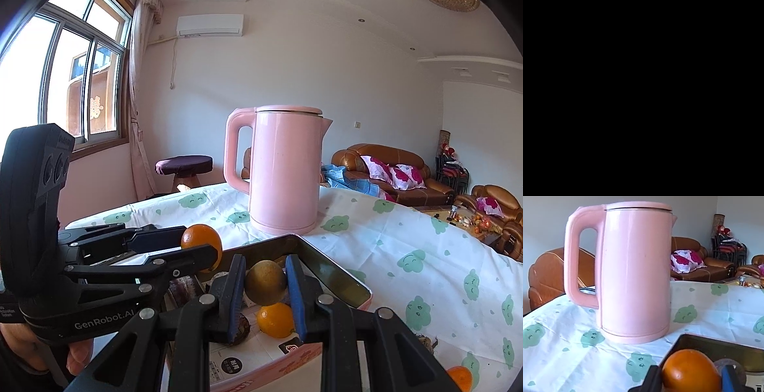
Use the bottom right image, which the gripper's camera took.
how about the pink kettle seen at (632, 271), is it farther than 10 centimeters from the camera

Yes.

Given the spot at pixel (676, 358) and the spot at pixel (591, 216), return the one farther from the camera.

The spot at pixel (591, 216).

The spot at pixel (639, 356) and the spot at pixel (729, 275): which of them is farther from the lens?

The spot at pixel (729, 275).

Of the two, the spot at pixel (577, 226) and the spot at pixel (719, 224), which is closest to the camera?

The spot at pixel (577, 226).

camera to the spot at pixel (755, 294) distance pls
(Unit: cm)

About 42.4 centimeters.

I want to know how far the pink kettle seen at (632, 271) is from the spot at pixel (755, 294). (Unit: cm)

About 31.3 centimeters.

